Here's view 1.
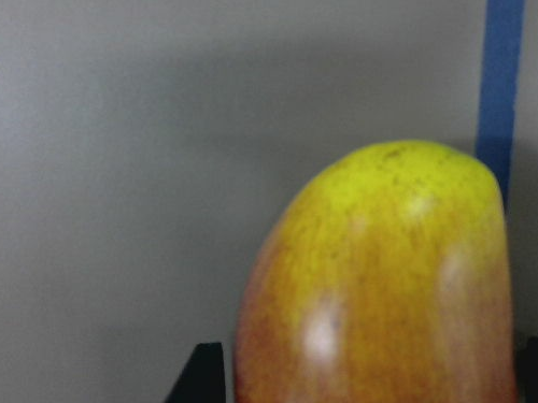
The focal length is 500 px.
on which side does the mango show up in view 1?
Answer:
Right.
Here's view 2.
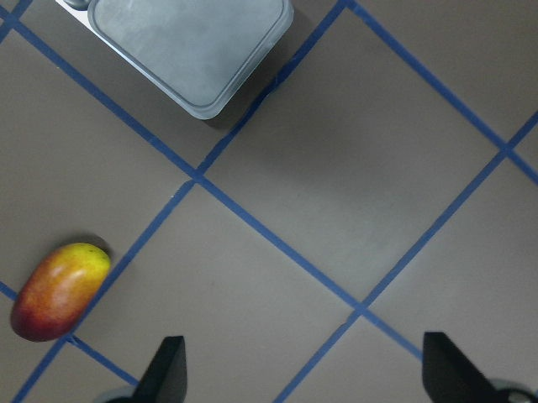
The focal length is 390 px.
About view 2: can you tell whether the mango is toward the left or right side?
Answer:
Left.
